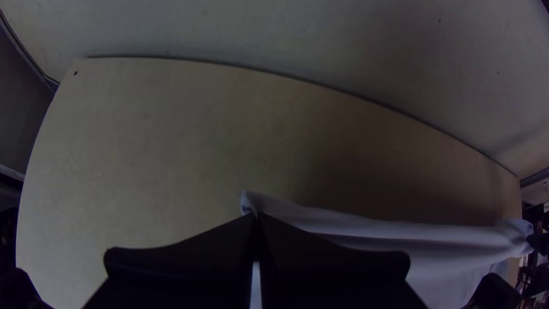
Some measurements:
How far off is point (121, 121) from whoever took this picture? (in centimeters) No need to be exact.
Around 19 centimeters.
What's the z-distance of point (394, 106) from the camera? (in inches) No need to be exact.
About 11 inches from the camera.
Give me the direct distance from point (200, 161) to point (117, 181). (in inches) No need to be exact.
Best guess: 3 inches.
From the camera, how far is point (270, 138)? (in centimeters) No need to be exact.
Roughly 22 centimeters.
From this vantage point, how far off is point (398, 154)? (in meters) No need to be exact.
Roughly 0.25 meters from the viewpoint.
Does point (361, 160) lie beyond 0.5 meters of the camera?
no
